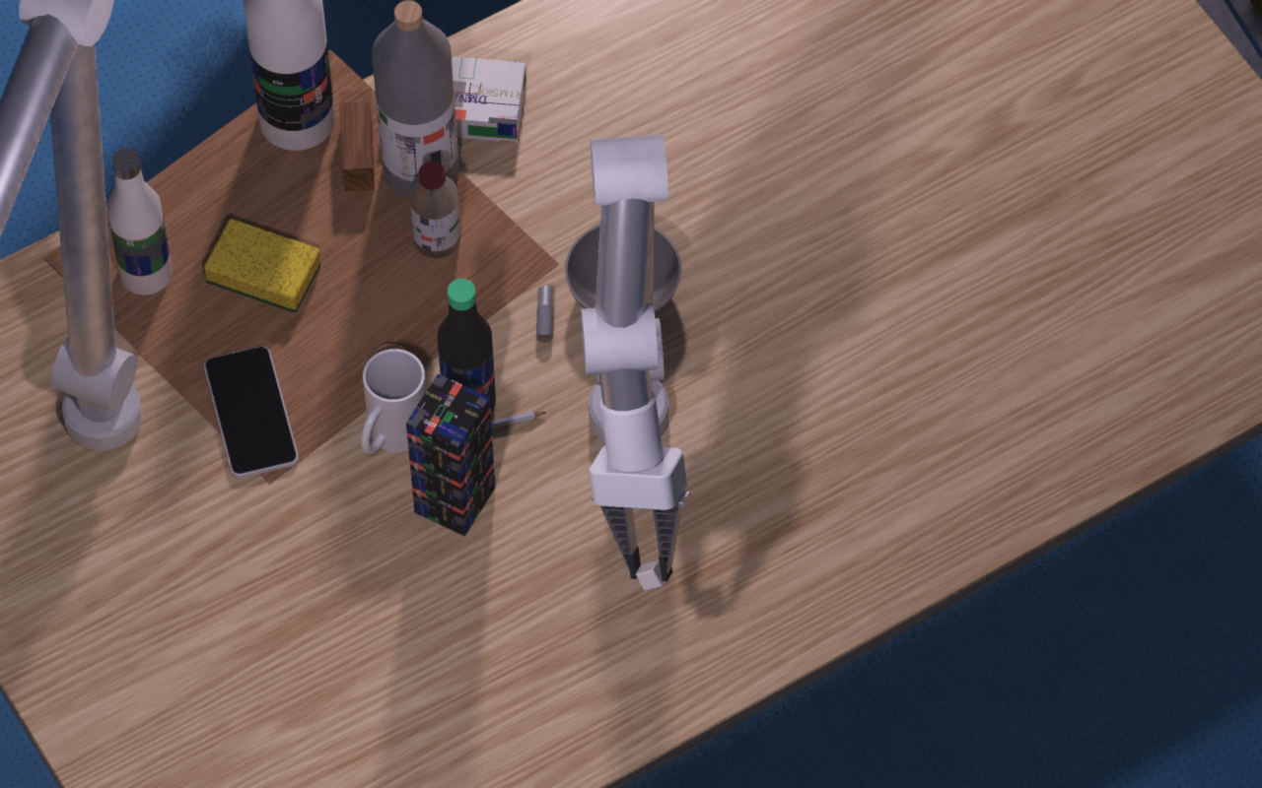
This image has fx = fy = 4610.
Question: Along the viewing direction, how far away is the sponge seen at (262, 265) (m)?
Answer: 5.20 m

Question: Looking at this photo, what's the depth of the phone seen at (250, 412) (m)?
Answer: 5.13 m

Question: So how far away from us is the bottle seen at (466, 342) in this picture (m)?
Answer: 5.00 m

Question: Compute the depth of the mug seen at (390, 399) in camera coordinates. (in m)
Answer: 5.14 m

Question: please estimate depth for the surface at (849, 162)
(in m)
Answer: 5.31 m

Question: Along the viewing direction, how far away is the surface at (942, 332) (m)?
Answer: 5.19 m

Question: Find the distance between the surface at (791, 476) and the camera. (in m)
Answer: 5.09 m

